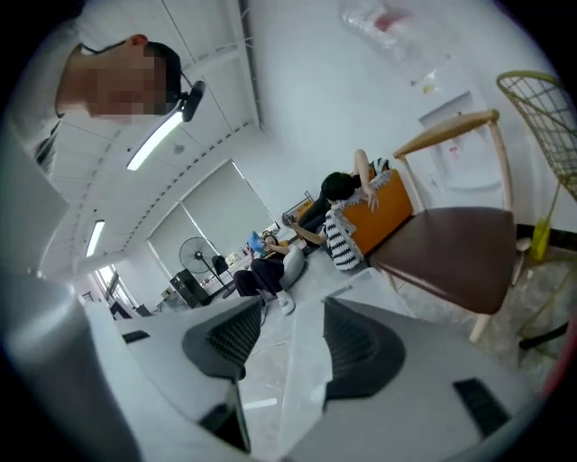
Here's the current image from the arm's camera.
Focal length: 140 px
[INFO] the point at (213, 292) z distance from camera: 10.4 feet
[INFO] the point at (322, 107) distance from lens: 3.4 feet
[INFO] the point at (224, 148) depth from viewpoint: 9.1 feet
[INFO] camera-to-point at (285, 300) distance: 3.7 feet
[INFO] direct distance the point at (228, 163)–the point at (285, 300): 10.7 feet
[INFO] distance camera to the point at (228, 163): 9.6 feet
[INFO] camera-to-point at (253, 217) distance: 10.4 feet
